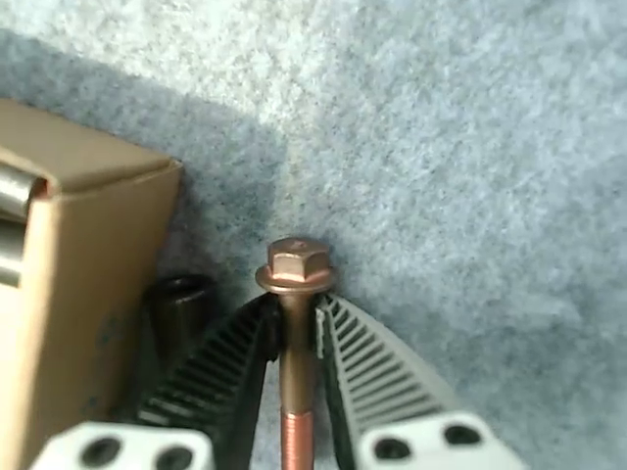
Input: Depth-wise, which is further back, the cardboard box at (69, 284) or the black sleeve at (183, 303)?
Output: the black sleeve
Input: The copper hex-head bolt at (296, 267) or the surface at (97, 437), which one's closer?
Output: the surface at (97, 437)
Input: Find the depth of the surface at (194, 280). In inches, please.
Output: 4.7 in
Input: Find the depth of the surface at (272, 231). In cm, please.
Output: 11.9 cm
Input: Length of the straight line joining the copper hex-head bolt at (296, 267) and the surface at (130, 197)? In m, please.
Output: 0.041 m
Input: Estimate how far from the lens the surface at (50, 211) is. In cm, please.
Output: 6.9 cm
